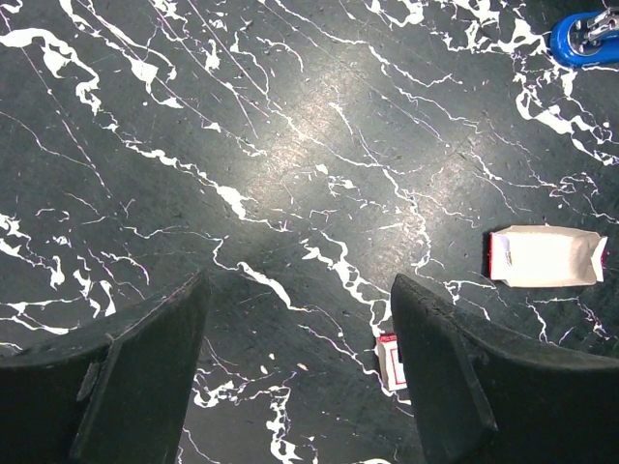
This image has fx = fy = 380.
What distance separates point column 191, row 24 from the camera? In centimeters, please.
Looks like 26.7 cm.
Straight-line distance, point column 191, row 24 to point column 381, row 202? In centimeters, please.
Somewhere around 18.7 cm.
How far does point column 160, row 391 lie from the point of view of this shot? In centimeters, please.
Roughly 10.0 cm.
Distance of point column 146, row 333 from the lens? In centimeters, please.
It's 9.2 cm away.
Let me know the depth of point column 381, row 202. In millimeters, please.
The depth is 281 mm.
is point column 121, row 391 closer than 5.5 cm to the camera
No.
